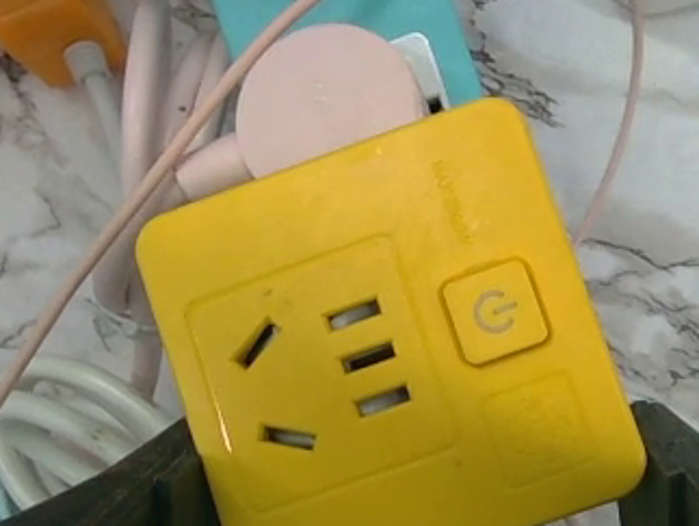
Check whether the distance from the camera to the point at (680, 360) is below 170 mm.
No.
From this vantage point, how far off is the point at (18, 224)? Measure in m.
Roughly 0.341 m.
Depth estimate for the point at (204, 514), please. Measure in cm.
Roughly 11.8 cm.
